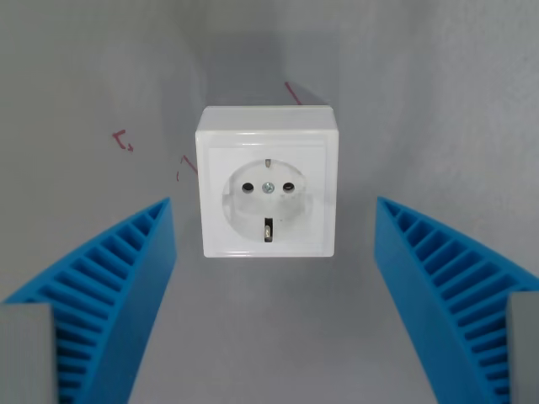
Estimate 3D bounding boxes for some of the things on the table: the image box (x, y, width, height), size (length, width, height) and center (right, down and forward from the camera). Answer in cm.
1. white power socket: [196, 106, 143, 151]; [6.0, 5.9, 5.1]; [-0.1, -1.3, 24.2] cm

